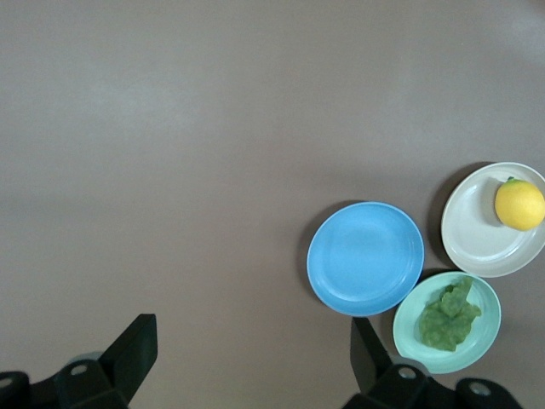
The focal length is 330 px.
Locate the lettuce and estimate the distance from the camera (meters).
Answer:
[447,313], 0.572 meters

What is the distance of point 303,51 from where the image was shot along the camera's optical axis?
49.6cm

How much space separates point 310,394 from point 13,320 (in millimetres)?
535

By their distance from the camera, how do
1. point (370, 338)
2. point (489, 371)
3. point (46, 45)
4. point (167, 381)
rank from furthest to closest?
1. point (489, 371)
2. point (167, 381)
3. point (46, 45)
4. point (370, 338)

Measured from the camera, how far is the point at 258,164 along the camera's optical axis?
1.723ft

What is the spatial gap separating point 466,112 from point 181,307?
1.877 feet

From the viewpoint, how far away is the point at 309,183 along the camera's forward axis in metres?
0.54

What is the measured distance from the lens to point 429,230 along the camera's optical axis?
22.31 inches

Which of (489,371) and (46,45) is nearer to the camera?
(46,45)

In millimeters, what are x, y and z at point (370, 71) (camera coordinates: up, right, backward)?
(212, 147, -508)

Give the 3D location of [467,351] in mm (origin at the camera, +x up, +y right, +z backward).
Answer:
(-266, 356, -607)

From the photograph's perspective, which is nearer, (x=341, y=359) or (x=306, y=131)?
(x=306, y=131)

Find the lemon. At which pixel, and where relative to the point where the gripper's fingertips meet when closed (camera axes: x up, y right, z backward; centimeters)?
[519, 204], offset (6.7, 38.7, -33.9)

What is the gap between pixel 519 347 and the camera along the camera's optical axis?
62.9 centimetres

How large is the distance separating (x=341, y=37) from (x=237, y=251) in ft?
1.22

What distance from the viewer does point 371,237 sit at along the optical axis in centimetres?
55.6

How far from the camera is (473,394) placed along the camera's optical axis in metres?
0.09

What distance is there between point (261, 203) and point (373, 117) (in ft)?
0.74

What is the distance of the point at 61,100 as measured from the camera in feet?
1.60
